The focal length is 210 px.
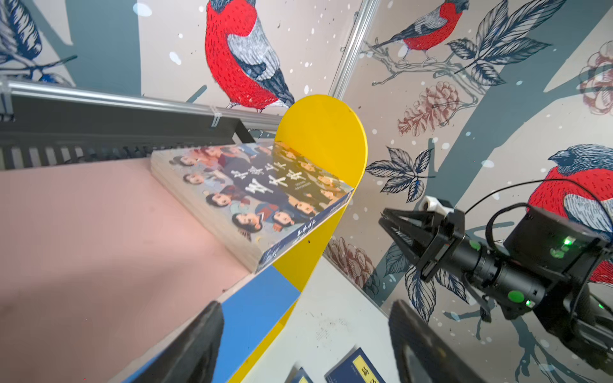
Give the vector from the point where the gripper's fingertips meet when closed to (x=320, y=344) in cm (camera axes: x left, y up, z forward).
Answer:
(-4.1, -34.6, 48.4)

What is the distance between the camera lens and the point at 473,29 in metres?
0.529

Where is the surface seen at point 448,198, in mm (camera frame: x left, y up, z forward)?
(-409, -32, 616)

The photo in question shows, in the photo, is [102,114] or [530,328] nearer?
[102,114]

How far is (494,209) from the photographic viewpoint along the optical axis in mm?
556

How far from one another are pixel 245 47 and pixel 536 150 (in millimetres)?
704

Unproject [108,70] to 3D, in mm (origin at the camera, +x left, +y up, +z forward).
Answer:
(327, 181, 357)

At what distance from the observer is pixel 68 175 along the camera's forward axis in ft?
0.664

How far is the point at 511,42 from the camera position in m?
0.490

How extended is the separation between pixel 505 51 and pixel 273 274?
2.402 ft

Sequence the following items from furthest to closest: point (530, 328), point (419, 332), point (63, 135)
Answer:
point (530, 328), point (63, 135), point (419, 332)

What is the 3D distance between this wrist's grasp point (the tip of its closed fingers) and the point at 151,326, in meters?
0.105

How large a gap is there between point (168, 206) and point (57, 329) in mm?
114

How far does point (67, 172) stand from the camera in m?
0.206

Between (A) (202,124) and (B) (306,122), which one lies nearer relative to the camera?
(B) (306,122)

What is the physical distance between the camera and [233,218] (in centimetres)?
19.9

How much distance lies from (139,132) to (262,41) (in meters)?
0.335

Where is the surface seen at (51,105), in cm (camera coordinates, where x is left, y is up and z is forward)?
(34.4, 10.3, 29.3)

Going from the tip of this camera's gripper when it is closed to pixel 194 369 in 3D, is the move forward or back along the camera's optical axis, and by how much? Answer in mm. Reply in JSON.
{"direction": "back", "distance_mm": 20}

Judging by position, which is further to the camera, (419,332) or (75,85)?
(75,85)

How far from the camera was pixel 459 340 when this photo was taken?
0.664m

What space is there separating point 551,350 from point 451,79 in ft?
2.257

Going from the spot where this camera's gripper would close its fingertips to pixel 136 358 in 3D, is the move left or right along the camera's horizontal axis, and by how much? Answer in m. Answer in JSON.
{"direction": "left", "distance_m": 0.092}

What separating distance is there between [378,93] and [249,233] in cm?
66.7

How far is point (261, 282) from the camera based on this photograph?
0.496 meters

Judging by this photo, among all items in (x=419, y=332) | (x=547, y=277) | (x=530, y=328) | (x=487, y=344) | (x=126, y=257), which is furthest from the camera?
(x=487, y=344)

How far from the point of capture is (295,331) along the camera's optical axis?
1.917ft
